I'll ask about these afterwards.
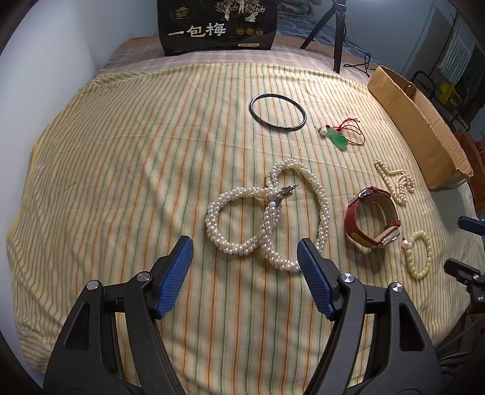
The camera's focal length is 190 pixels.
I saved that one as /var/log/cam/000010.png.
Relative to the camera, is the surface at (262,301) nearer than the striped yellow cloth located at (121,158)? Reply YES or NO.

YES

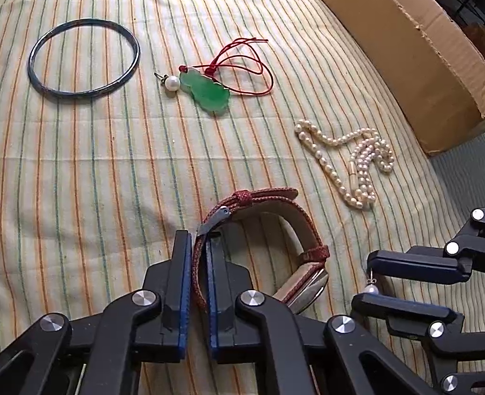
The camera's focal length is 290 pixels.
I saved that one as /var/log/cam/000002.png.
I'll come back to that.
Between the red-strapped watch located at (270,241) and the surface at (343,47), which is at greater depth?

the surface at (343,47)

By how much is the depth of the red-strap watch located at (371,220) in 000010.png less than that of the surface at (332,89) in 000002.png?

1.7 inches

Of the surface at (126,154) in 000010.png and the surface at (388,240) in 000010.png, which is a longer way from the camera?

the surface at (126,154) in 000010.png

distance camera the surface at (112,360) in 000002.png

about 2.2 inches

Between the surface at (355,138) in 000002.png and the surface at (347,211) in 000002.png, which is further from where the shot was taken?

the surface at (355,138) in 000002.png

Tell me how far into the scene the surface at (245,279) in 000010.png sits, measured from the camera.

about 4.9 inches

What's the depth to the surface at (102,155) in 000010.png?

about 6.2 inches

